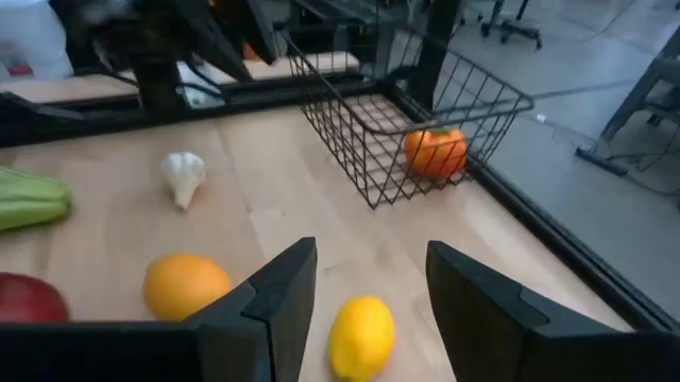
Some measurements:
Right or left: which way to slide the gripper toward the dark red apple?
left

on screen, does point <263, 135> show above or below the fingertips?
above

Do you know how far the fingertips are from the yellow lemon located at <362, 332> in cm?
17

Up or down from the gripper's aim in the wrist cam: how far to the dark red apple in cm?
down: 9

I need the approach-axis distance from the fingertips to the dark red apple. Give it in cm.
8

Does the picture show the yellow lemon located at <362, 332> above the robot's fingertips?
no

